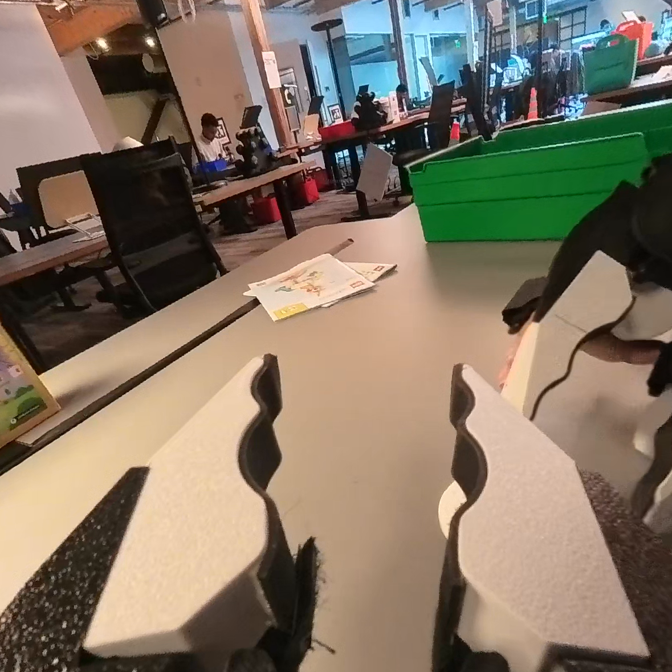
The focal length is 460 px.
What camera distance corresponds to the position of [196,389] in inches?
16.45

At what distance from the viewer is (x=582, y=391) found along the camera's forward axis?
0.279m

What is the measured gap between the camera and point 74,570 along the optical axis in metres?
0.068

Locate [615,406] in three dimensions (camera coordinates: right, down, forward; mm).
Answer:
(166, 45, 259)

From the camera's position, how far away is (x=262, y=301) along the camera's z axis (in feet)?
1.978

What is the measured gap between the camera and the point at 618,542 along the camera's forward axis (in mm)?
69

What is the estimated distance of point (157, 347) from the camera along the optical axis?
1.782ft

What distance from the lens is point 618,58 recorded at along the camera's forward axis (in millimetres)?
3445

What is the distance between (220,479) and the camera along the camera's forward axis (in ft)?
0.283

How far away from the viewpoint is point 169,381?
448mm
